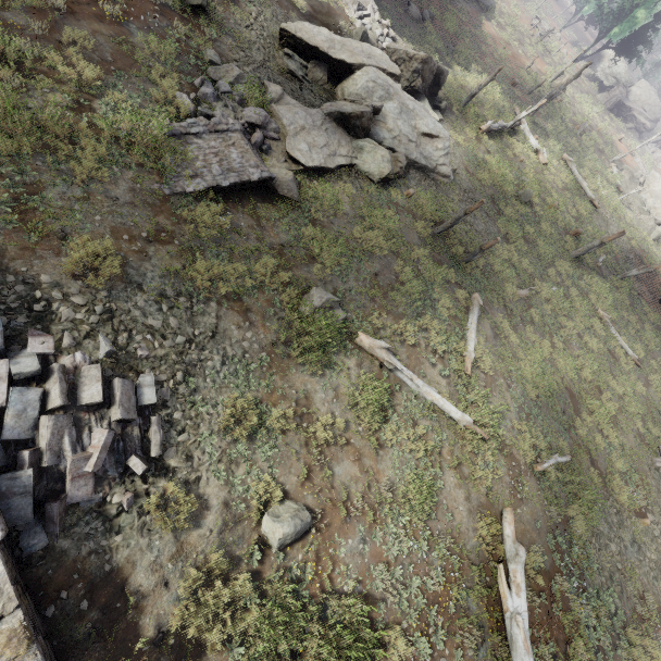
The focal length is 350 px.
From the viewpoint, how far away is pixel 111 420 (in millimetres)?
5813

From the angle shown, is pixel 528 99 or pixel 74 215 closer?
pixel 74 215

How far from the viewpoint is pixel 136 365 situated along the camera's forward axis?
6589 mm

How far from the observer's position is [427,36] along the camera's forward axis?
2549 centimetres

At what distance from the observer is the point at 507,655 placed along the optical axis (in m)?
7.86

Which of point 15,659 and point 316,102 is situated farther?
point 316,102

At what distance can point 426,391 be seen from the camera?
10.1 metres

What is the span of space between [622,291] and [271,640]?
28751 millimetres

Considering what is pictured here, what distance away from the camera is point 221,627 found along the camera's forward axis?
5911mm

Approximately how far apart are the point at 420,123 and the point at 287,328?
12929mm

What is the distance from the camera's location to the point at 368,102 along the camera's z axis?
14.5 meters

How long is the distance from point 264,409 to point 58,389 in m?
3.84

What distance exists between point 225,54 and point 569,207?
2561 centimetres

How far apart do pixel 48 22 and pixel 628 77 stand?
80567mm

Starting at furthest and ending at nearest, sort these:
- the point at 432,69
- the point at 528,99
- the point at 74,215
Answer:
the point at 528,99 > the point at 432,69 > the point at 74,215

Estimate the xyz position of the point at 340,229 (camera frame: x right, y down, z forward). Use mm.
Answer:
(338, -3343, 11487)

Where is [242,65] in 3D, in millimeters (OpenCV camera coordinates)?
(-3210, -9703, 12575)

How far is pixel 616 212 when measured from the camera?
3173cm

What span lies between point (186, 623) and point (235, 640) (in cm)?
89

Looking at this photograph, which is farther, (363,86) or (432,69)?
(432,69)

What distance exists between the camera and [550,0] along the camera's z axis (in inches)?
2773

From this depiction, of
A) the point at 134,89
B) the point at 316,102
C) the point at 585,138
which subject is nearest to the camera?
the point at 134,89

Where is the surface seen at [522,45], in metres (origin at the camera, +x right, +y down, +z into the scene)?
(22.72, -33.84, 40.75)
